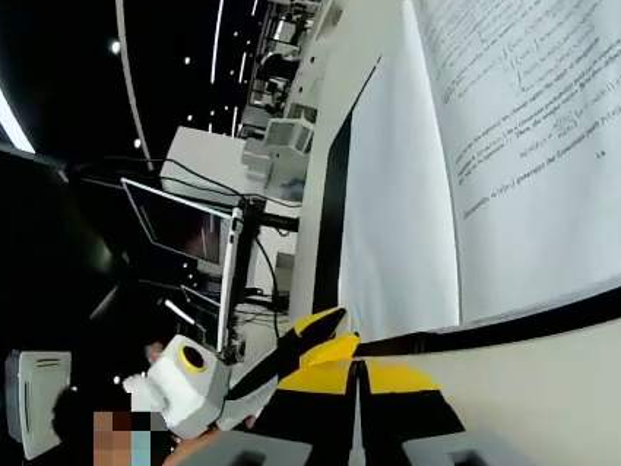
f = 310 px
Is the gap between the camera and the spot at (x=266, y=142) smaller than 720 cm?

Yes.

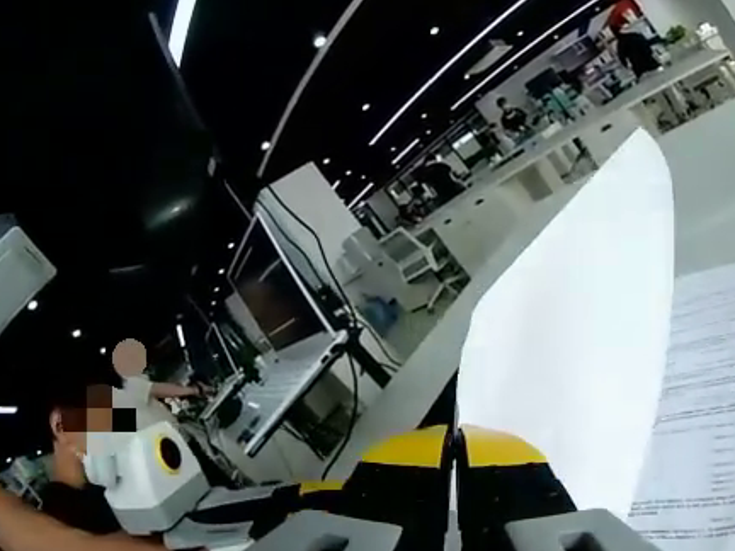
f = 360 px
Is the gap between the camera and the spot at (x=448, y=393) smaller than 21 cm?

No.

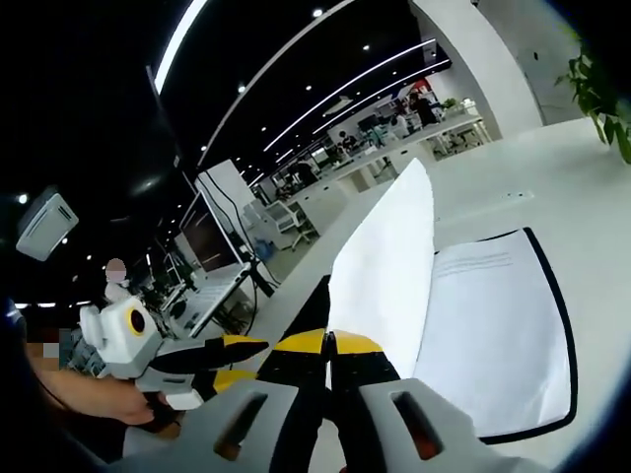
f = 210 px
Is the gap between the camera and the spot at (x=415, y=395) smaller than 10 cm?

Yes.

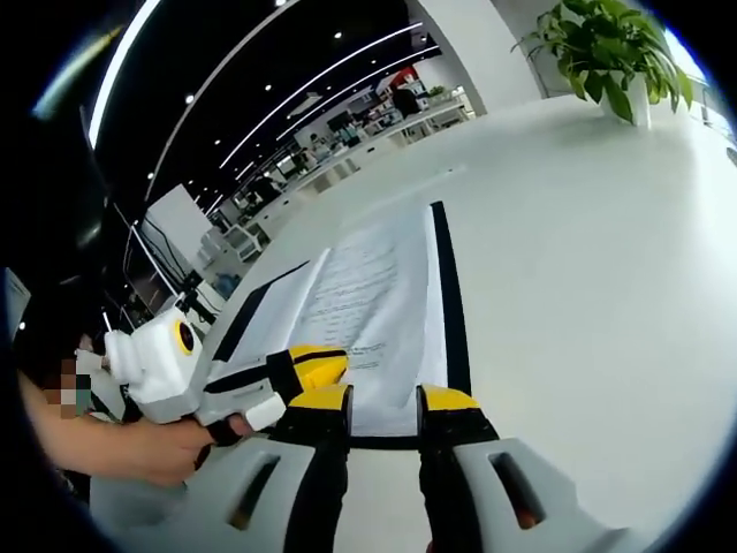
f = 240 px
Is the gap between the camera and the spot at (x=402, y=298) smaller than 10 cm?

No.

